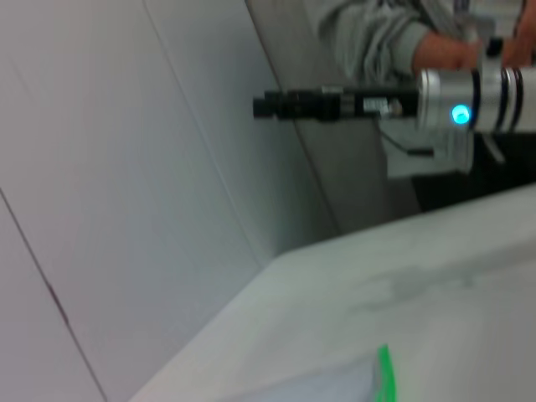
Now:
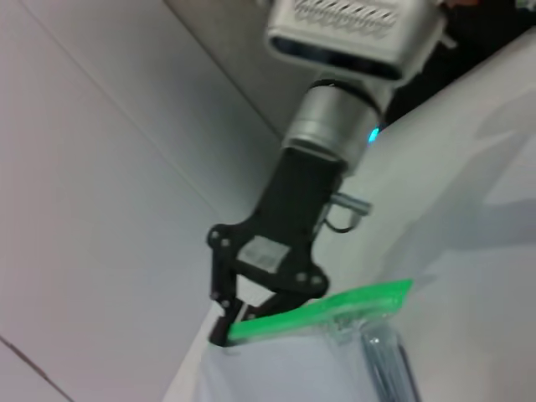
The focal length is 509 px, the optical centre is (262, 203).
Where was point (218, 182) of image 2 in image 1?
[256, 211]
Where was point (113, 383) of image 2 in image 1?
[114, 350]
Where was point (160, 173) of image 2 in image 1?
[210, 187]
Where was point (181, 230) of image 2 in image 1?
[211, 242]
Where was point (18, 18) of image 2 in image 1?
[142, 21]
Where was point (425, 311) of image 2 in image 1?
[400, 373]
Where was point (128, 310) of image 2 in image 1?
[146, 293]
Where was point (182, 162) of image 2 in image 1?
[232, 184]
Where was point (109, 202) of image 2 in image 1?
[162, 196]
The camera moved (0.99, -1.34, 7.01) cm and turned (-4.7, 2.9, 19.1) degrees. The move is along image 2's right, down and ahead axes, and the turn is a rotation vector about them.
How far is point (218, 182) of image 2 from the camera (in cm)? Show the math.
In image 1: (256, 211)
Lens distortion: small
Corrected for the turn = (256, 211) rotated by (4.7, -2.9, -19.1) degrees = (227, 176)
Disparity in x = 227 - 218 = 9 px, too small to triangulate
Depth by eye: about 86.9 cm
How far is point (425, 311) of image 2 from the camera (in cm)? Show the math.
In image 1: (400, 373)
Lens distortion: small
Corrected for the turn = (400, 373) rotated by (4.7, -2.9, -19.1) degrees = (410, 278)
Disparity in y = 278 - 311 = -33 px
Pixels from centre = 278 - 203 = 75 px
Depth = (focal length * move down - pixels from centre * move ahead) / disparity = (509 * (-1.34) - 75 * 7.01) / (-33) = (-682.06 - 525.75) / (-33) = -1207.81 / (-33) = 36.6 cm
